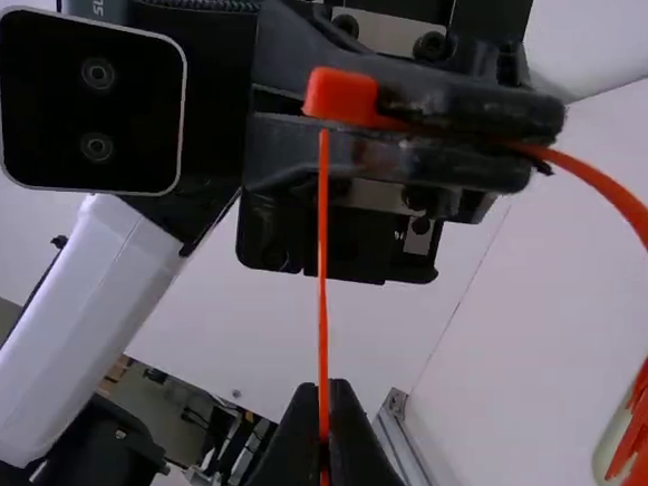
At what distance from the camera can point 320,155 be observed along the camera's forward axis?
0.229 ft

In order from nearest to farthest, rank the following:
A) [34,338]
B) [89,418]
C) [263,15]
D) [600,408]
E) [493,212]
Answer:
[263,15]
[34,338]
[89,418]
[600,408]
[493,212]

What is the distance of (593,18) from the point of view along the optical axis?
0.608 meters

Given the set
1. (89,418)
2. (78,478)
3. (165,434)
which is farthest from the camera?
(165,434)

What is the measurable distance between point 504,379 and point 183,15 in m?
0.615

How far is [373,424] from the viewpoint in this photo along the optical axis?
822 millimetres

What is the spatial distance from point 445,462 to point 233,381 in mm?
390

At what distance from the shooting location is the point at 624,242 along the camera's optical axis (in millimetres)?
519

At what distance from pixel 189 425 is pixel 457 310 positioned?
1.332 metres

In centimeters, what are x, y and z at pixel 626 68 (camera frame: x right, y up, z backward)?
(46.4, 26.8, -66.4)

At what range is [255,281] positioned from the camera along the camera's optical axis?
0.790 m

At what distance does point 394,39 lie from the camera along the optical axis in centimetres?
10.6

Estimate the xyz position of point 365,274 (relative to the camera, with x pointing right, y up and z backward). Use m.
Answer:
(0.013, -0.010, -0.142)

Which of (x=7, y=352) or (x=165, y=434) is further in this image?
(x=165, y=434)

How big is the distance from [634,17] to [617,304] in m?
0.385

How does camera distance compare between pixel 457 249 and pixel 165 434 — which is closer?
pixel 457 249

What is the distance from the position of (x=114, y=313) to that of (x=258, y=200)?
15.0 cm

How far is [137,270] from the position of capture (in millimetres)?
219

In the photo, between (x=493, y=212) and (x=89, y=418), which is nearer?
(x=89, y=418)

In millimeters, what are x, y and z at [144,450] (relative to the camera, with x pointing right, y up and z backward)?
(-130, -151, -315)

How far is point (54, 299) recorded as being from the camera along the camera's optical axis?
0.742 feet

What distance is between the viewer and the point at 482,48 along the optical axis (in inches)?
3.87

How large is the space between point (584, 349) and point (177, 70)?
1.760 ft
